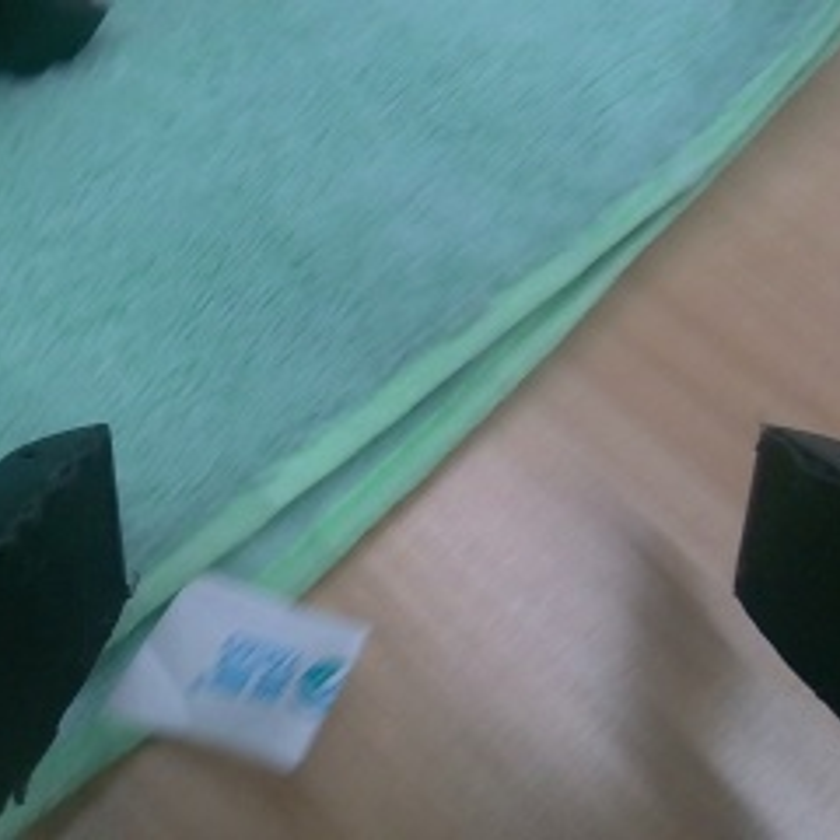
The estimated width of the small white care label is 0.027 meters.
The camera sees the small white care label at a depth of 0.109 meters.
